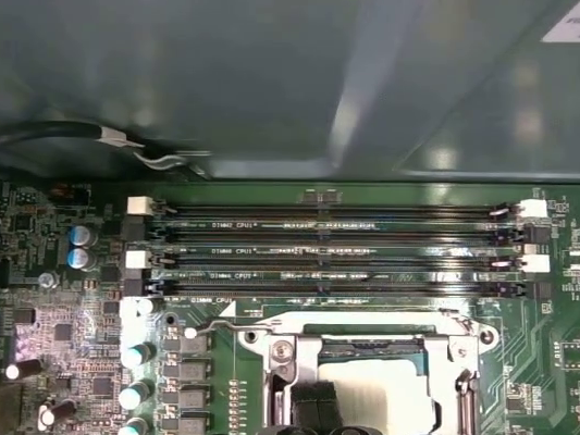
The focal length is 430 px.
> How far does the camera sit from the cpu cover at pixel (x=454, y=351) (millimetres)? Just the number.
164
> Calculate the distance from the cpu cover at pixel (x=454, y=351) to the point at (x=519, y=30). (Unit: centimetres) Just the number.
12.3
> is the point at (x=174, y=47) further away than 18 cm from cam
Nope
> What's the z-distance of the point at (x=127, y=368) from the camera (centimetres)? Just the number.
16.0
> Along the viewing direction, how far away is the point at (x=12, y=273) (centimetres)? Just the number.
17.2
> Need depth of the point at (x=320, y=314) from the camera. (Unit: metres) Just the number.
0.170
